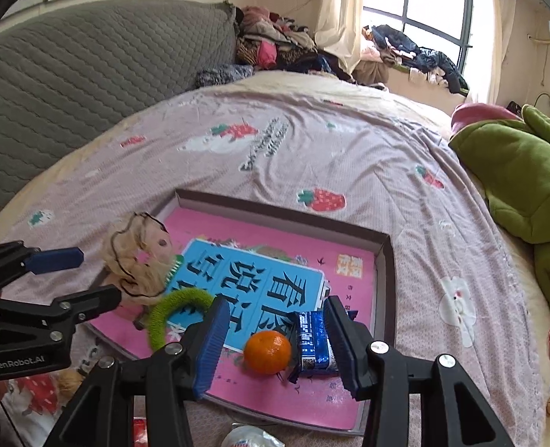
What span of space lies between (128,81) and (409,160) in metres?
0.99

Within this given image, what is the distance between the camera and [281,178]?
390mm

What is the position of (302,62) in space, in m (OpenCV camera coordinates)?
(0.200, -1.215, 1.475)

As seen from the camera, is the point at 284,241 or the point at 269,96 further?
the point at 269,96

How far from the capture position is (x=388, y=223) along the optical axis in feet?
1.06

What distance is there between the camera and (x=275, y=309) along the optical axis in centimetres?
22.2

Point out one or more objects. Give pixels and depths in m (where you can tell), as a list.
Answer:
- packet (313, 343): 0.169 m
- green blanket (532, 179)
- scrunchie (139, 260): 0.215 m

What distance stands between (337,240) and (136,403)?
0.28 meters

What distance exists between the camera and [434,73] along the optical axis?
1723 mm

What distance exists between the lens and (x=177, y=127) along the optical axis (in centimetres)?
54.6

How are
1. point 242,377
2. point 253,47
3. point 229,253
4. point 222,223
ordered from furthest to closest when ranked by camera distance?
point 253,47, point 222,223, point 229,253, point 242,377

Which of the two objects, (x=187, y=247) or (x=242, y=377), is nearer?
(x=242, y=377)

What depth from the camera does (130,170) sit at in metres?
0.41

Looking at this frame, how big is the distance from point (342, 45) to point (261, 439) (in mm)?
2452

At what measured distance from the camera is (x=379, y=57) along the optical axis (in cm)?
181.9

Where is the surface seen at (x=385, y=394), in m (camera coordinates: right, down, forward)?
(0.031, 0.048, 0.049)

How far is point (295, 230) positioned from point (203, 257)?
117mm

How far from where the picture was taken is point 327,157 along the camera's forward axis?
0.45 m
